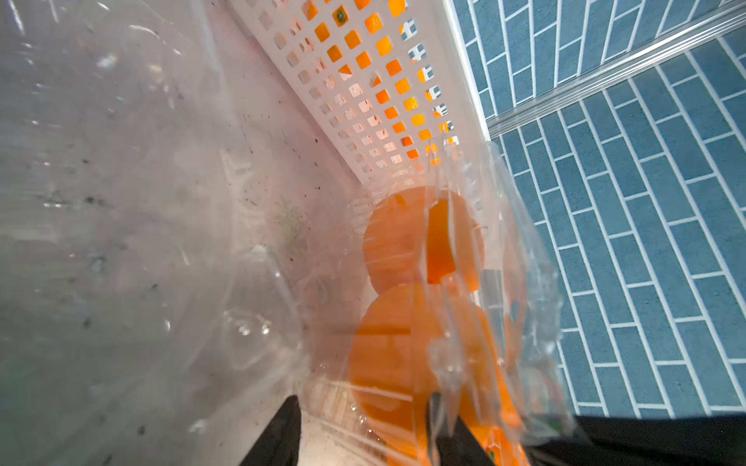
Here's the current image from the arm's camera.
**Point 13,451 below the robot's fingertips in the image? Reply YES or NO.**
YES

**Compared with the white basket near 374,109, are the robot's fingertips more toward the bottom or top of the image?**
bottom

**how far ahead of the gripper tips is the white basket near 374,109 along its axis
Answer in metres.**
0.143

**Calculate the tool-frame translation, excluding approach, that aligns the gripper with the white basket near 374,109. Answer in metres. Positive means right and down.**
0.007, -0.087

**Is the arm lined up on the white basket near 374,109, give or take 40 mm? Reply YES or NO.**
NO

